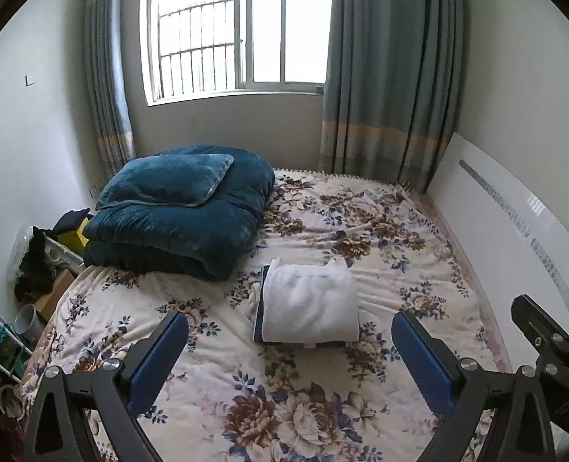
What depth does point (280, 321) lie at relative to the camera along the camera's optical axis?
0.598m

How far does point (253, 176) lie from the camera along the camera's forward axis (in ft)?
3.594

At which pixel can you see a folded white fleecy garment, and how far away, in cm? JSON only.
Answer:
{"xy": [311, 303], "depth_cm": 61.7}

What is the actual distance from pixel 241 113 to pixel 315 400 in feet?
5.554

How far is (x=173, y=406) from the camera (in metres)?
0.490

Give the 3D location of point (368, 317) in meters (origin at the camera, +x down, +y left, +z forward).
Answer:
(0.288, -0.284, 0.749)

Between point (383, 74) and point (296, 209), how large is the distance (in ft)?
3.271

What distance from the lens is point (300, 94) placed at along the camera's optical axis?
1430 mm

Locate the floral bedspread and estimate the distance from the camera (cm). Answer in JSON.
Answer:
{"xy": [287, 409], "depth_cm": 52.0}

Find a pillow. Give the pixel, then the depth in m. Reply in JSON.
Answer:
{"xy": [166, 178], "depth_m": 0.946}

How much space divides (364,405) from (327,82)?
1.560 m

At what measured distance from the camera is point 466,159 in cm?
107.5

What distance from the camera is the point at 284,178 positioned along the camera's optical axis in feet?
4.617

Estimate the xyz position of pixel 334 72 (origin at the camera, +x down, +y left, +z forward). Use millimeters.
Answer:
(-940, -294, 1205)

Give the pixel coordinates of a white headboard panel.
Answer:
[528,256]

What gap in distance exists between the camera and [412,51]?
40.29 inches

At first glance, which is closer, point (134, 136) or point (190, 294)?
point (190, 294)

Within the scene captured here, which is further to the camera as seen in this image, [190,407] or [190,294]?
[190,294]

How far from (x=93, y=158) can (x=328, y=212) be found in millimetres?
2085

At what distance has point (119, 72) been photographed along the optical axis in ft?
4.158
